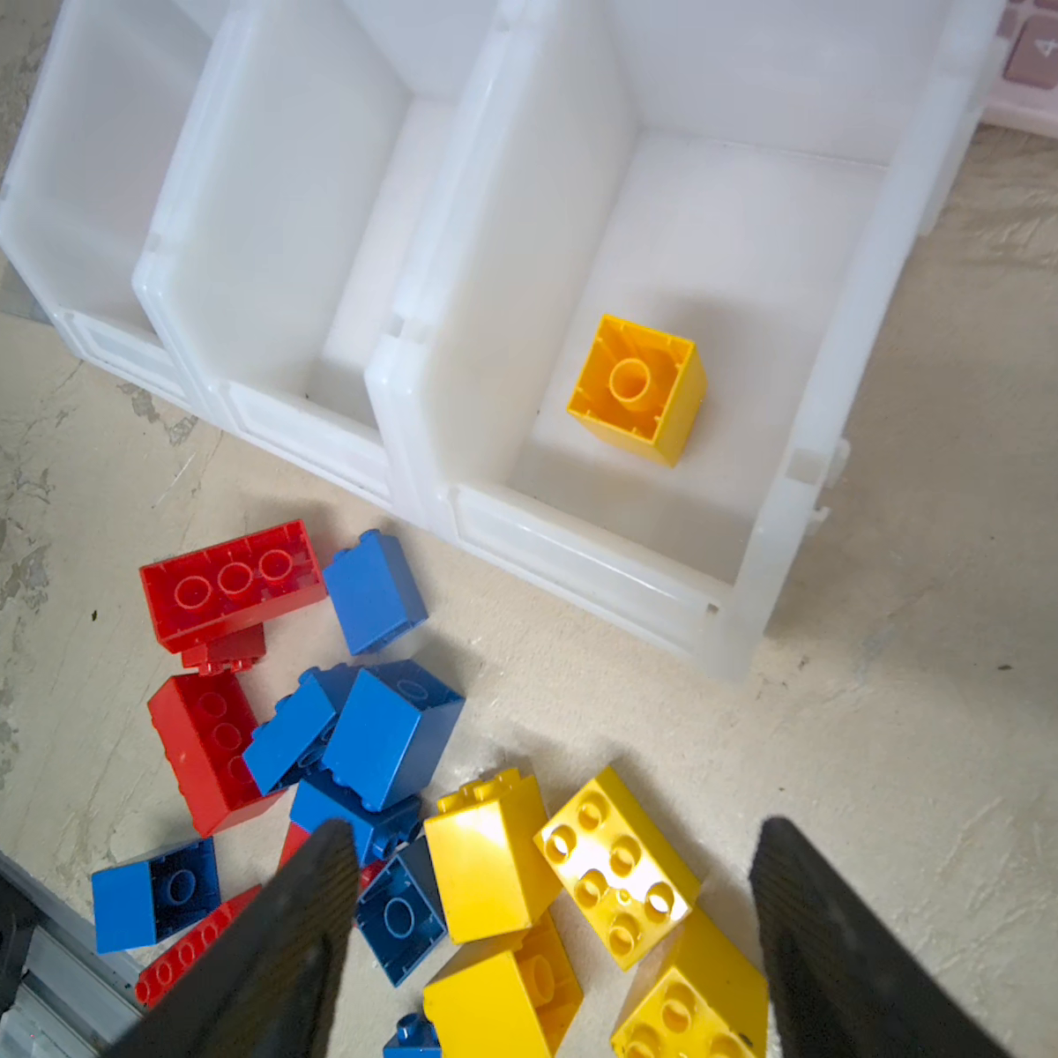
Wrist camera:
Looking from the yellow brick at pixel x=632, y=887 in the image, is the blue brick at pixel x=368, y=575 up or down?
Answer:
Up
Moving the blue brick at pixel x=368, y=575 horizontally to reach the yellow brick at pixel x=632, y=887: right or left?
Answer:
Right
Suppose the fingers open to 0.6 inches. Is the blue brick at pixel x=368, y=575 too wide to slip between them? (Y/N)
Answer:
Y
